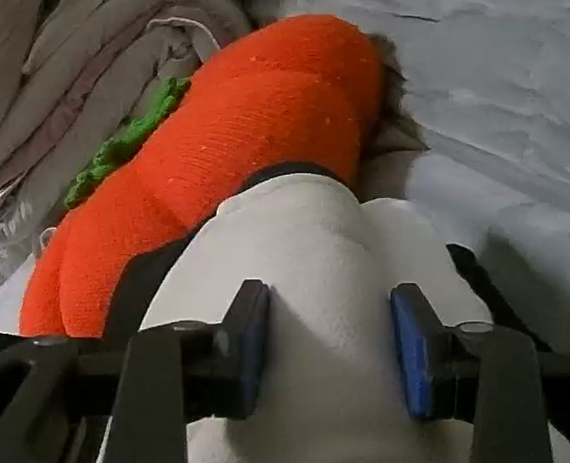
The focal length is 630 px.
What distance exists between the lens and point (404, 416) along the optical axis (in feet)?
0.370

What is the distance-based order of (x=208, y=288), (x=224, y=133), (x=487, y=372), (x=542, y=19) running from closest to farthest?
1. (x=487, y=372)
2. (x=208, y=288)
3. (x=542, y=19)
4. (x=224, y=133)

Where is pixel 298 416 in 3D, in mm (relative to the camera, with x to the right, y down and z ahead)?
(2, 34, 112)

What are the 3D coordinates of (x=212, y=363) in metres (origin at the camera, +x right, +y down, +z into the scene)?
(-0.012, 0.021, 0.100)

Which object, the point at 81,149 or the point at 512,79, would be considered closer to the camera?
the point at 512,79

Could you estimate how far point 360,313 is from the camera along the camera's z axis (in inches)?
4.95

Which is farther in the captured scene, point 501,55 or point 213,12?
point 213,12

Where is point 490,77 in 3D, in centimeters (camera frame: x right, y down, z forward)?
(10.6, -7.8, 30.9)

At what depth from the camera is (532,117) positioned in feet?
0.891

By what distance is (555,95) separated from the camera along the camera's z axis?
25.2 centimetres

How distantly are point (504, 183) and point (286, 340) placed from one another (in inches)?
8.24

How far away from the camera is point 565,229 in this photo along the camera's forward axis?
0.815 ft

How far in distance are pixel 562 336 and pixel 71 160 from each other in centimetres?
79.3

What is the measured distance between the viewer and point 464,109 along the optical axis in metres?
0.335

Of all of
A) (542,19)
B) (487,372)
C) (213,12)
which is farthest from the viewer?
(213,12)

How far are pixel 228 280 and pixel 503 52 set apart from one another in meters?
0.220

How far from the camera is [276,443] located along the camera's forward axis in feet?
0.363

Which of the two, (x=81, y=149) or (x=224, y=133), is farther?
(x=81, y=149)

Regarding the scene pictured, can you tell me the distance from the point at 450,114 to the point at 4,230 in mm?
762

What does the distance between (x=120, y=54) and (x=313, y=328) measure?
80.1cm

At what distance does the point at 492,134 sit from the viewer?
30.6 centimetres

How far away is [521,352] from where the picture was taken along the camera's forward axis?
8.8cm

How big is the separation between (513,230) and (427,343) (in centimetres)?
19.2
